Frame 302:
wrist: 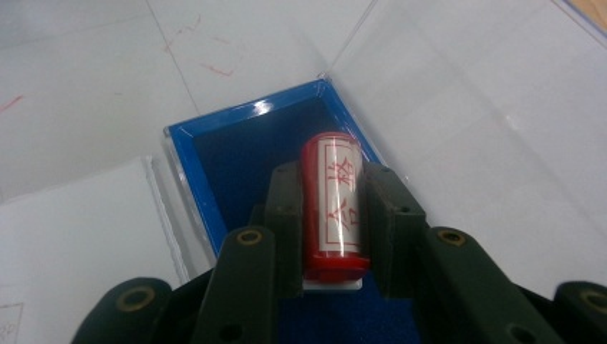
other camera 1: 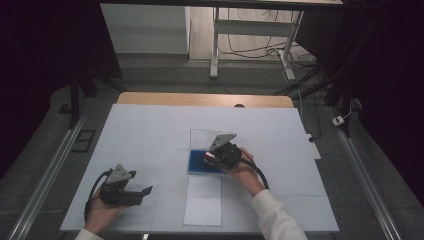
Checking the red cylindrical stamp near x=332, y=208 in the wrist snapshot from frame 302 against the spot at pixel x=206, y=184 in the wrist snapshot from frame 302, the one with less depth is the red cylindrical stamp near x=332, y=208 in the wrist snapshot from frame 302.
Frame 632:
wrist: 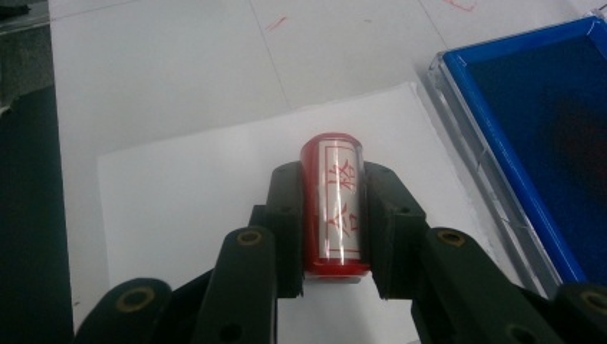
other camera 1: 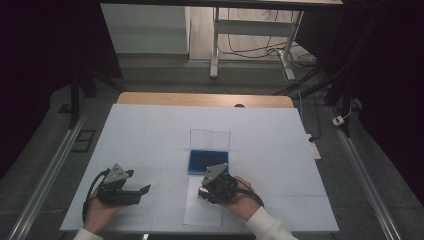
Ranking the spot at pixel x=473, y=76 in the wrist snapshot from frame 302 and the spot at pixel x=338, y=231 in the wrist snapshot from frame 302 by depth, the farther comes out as the spot at pixel x=473, y=76 in the wrist snapshot from frame 302.
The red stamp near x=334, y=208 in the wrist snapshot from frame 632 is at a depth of nine centimetres.
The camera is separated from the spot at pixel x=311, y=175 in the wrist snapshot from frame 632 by nine centimetres.
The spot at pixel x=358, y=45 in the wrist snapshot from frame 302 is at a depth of twenty centimetres.
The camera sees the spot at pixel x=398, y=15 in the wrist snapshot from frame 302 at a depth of twenty-two centimetres.
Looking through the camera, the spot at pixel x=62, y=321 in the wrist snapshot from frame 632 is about twelve centimetres away.
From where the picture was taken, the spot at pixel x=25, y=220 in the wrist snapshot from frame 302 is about thirteen centimetres away.
